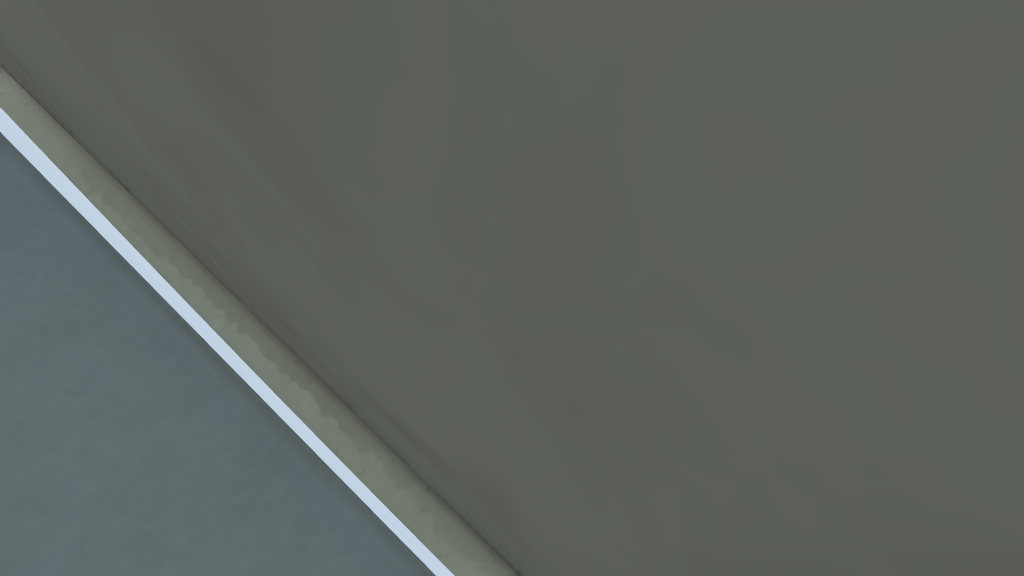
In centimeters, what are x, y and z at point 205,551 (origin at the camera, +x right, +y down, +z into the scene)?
(-80.2, 68.9, 118.4)

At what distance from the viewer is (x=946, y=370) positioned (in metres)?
0.154

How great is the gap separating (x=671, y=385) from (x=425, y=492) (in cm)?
129.1

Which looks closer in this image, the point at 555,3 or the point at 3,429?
the point at 555,3

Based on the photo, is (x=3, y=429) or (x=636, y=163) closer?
(x=636, y=163)

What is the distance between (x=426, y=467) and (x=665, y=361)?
1016mm

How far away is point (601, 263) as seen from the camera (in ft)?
0.762

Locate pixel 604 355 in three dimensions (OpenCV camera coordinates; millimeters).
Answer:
(58, 42, 285)

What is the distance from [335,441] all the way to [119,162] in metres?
0.974

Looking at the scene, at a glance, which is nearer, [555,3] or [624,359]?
[555,3]

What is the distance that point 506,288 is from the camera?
0.311 m

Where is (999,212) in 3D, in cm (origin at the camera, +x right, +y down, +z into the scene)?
(12.8, -2.0, 11.9)

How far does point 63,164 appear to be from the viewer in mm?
1581

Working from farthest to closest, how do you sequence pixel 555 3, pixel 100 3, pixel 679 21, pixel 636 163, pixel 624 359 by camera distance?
pixel 100 3, pixel 624 359, pixel 636 163, pixel 555 3, pixel 679 21

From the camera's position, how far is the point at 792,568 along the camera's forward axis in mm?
301

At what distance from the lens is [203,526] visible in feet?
3.961

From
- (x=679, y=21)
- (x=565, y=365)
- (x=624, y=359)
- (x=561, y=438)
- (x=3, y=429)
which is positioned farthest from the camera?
(x=3, y=429)

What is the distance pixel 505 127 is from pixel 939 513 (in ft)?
0.837

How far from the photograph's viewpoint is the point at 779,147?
0.471 feet

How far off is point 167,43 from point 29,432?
4.561 ft

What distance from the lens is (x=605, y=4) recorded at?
15.0 cm

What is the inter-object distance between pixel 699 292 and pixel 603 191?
0.204 feet

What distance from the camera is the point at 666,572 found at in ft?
1.538
